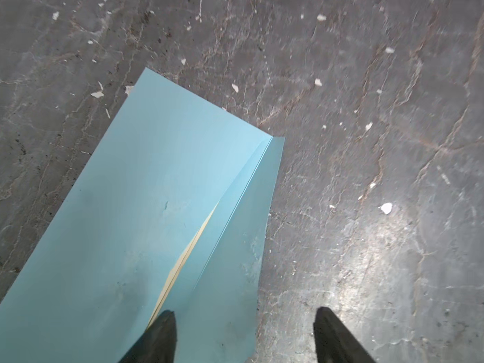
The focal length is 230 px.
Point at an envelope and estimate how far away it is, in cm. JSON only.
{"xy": [151, 242], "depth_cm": 15.7}
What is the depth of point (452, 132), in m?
0.162
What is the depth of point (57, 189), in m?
0.165
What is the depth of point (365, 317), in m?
0.148
